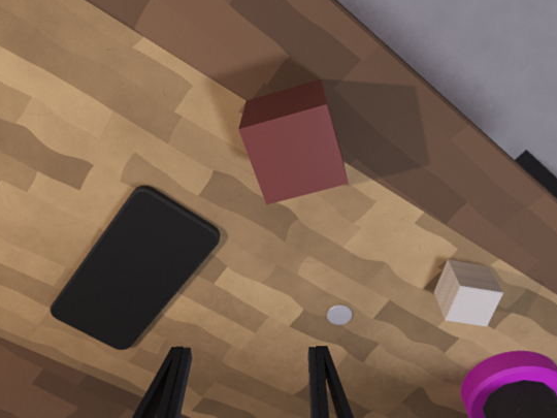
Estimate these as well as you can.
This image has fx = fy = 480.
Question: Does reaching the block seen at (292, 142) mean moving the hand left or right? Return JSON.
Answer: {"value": "right"}

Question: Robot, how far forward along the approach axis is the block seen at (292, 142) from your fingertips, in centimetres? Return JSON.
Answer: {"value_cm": 17}

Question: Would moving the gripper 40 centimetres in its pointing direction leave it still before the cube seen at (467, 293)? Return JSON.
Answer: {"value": false}

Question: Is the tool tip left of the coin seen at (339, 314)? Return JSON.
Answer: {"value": true}

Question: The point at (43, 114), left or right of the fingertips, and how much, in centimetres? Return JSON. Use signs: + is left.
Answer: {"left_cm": 15}

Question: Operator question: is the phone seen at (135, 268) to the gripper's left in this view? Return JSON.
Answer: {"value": true}

